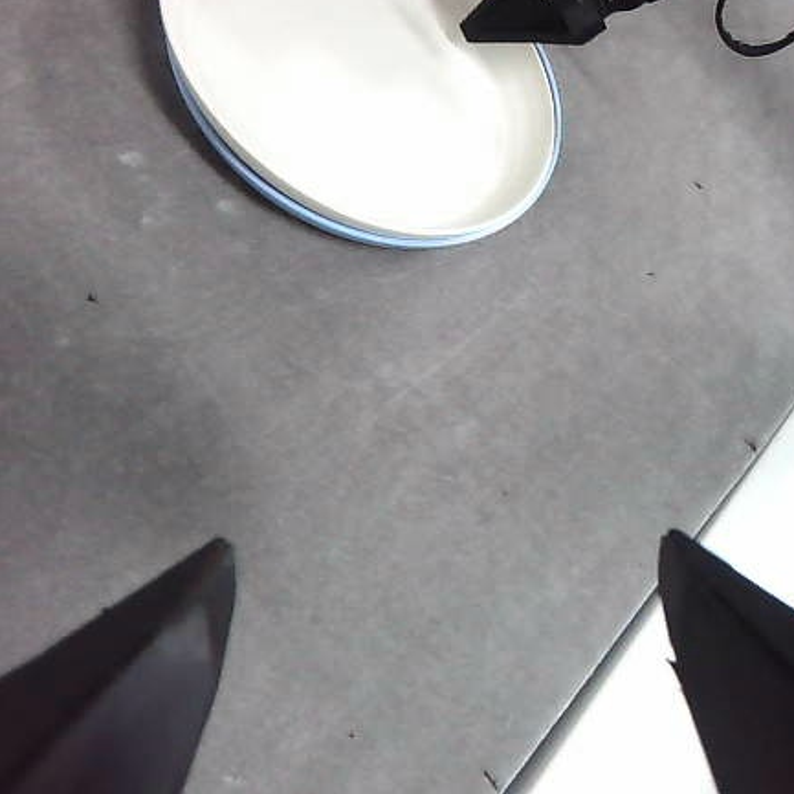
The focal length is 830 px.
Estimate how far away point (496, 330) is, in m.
0.409
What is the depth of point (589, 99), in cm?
49.8
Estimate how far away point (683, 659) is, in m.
0.111
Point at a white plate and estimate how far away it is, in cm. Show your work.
Location: (343, 65)
Edge pixels: (176, 83), (556, 83)
Size in the image = 556 - 176 = 380 px
Actual size: about 20.0 cm
Depth = focal length * actual size / size in the image = 830 * 20.0 / 380 = 43.7 cm
